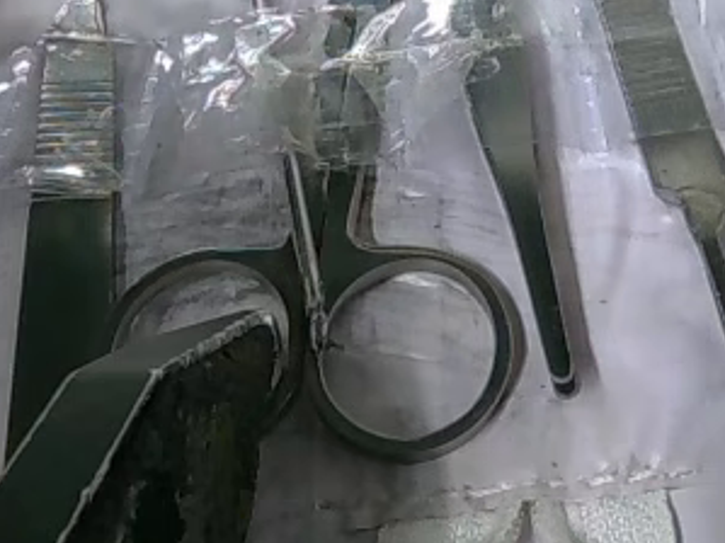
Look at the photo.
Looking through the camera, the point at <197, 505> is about 0.083 m away.
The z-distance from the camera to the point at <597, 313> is 0.103 m.
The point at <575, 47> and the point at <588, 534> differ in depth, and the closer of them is the point at <588, 534>.
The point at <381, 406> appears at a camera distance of 0.102 m.
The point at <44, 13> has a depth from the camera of 0.159 m.
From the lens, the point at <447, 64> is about 0.131 m away.
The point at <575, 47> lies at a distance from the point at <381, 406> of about 0.060 m.
